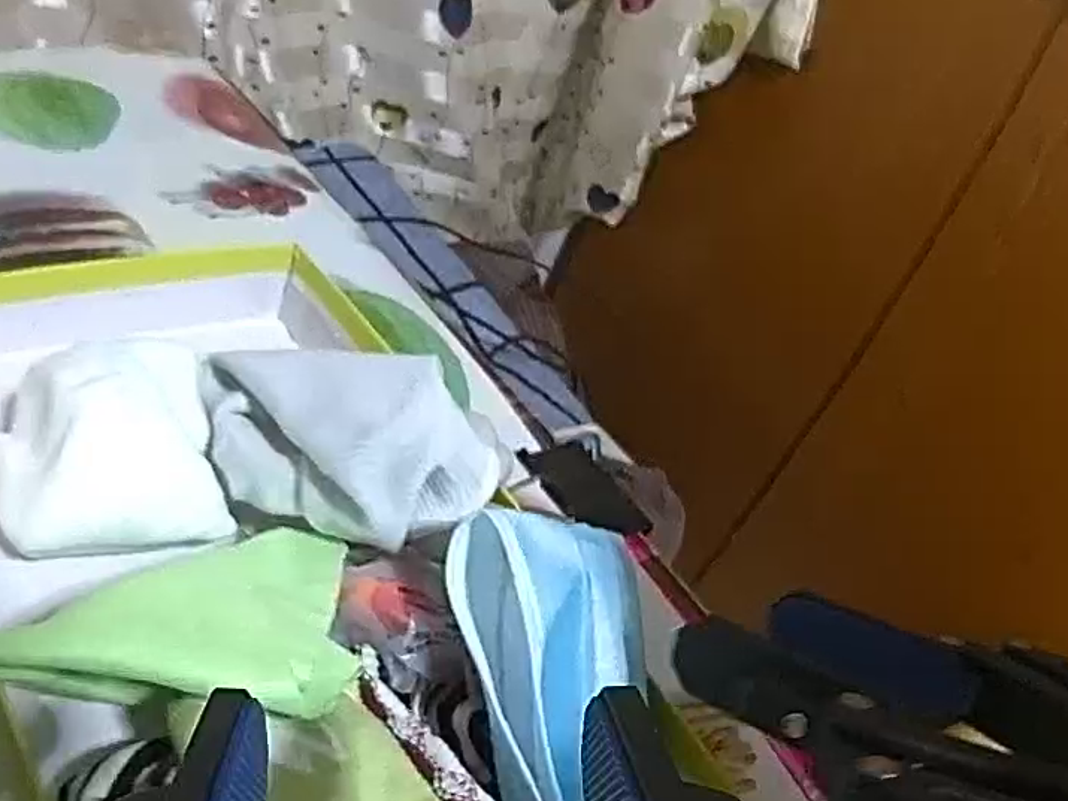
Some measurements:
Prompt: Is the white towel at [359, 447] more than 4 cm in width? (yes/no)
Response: Yes

